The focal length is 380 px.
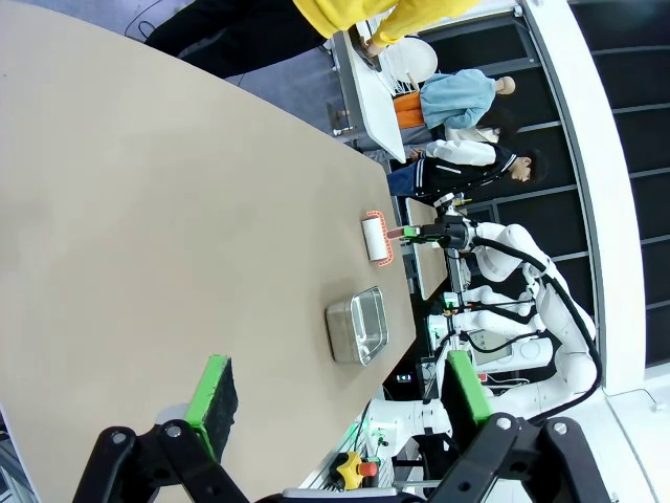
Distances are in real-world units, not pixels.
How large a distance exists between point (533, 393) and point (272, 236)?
0.843 m

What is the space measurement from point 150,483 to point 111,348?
0.753 ft

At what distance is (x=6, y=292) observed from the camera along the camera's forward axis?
0.198 metres

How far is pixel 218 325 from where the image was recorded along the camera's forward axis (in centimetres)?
41.0

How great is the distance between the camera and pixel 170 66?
0.389m

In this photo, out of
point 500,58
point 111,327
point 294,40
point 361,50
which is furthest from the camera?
point 500,58

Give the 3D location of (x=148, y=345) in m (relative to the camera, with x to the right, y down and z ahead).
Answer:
(-0.171, 0.081, 0.315)

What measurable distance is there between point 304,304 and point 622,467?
11.865 feet

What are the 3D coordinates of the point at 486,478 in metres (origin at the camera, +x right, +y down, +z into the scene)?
(0.038, 0.055, 0.079)

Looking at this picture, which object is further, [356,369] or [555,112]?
[555,112]

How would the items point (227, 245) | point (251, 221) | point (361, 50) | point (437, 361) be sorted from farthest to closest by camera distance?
point (437, 361) → point (361, 50) → point (251, 221) → point (227, 245)

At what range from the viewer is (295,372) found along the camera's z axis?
53.8cm

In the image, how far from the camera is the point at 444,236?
37.57 inches

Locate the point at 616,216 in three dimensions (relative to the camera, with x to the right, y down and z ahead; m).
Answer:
(3.138, -0.455, 3.405)

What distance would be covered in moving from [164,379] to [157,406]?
0.027 meters

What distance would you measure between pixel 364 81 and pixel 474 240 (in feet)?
2.533

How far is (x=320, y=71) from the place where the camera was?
348.3 cm

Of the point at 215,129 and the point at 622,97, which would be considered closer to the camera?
the point at 215,129

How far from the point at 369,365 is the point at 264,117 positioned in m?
0.548

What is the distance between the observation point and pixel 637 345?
3.353m

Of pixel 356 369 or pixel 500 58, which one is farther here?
pixel 500 58

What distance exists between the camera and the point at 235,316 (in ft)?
1.440

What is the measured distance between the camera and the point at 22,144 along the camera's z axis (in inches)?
8.57
